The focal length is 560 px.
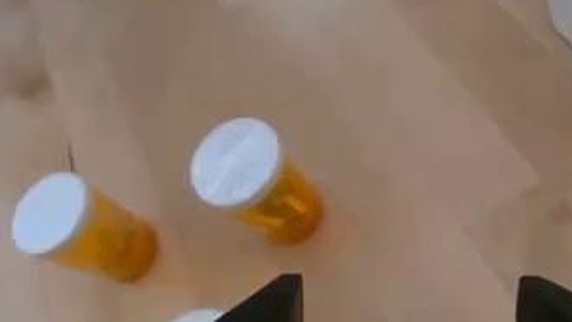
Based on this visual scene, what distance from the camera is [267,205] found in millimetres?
275

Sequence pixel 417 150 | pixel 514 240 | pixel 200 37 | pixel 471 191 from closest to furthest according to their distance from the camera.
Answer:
pixel 514 240, pixel 471 191, pixel 417 150, pixel 200 37

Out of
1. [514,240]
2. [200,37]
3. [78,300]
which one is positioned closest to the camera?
[514,240]

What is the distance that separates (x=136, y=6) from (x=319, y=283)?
30.8cm

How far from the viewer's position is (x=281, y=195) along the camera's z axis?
0.914 ft

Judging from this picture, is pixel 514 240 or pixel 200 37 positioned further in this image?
pixel 200 37

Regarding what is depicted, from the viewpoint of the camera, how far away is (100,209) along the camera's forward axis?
31.5 centimetres

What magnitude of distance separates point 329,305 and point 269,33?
8.24 inches

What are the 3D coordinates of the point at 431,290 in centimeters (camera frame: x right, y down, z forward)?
(7.3, 6.5, 27.0)

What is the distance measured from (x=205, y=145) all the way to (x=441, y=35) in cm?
16.5

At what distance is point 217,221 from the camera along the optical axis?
349 mm

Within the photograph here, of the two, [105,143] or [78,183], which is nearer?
[78,183]

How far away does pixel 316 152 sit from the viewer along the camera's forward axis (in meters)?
0.343

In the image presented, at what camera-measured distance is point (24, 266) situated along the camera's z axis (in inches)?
15.72

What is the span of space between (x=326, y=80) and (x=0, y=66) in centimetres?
32.3

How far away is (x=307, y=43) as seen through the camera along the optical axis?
0.392 m

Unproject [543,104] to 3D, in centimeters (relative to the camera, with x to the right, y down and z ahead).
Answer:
(14.1, -3.2, 29.5)

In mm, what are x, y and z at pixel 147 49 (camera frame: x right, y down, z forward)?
(-106, -86, 462)

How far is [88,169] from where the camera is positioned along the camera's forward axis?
421mm

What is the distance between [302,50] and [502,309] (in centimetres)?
22.0

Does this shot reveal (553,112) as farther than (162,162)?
No

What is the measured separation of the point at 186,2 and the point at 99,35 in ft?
0.275

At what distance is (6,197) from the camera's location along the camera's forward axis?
0.444m
